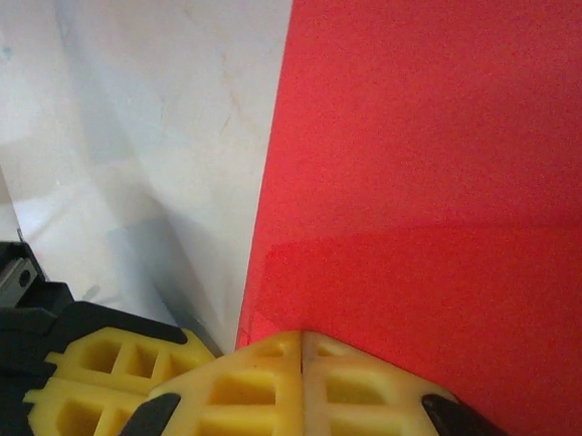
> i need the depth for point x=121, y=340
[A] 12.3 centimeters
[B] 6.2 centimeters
[A] 12.3 centimeters
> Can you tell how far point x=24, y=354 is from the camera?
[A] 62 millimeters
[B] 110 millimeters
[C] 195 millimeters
[B] 110 millimeters
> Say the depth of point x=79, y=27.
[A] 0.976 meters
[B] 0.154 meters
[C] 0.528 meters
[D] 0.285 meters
[B] 0.154 meters
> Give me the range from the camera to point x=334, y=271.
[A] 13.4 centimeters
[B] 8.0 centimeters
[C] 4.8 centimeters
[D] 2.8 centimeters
[B] 8.0 centimeters
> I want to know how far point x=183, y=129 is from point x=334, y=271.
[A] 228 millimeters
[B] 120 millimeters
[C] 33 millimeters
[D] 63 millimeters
[D] 63 millimeters
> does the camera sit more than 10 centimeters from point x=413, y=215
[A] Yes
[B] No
[B] No
